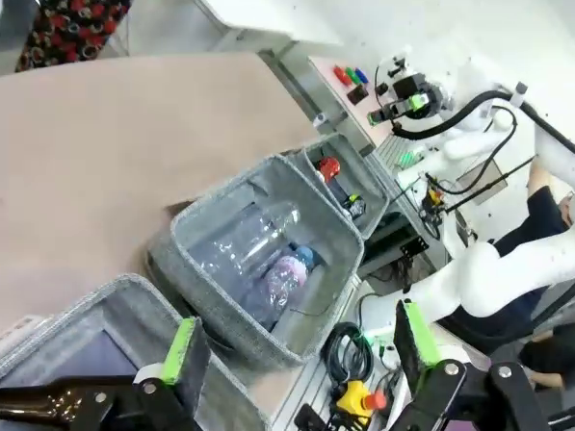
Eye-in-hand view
Operator: depth of the spot at 381,413
Robot: 760 millimeters.
Operator: Figure out whether the spot at 102,52 or the spot at 115,266 is nearer the camera.
Robot: The spot at 115,266 is closer to the camera.
Operator: what is distance of the spot at 172,199 to the camera
Robot: That's 481 millimeters.
Operator: From this vantage point, how far off is the spot at 411,313?
Robot: It's roughly 128 millimeters from the lens.
Operator: Which of the spot at 522,214 and the spot at 314,339 is at the greater distance from the camera?
Robot: The spot at 522,214, it's more distant.
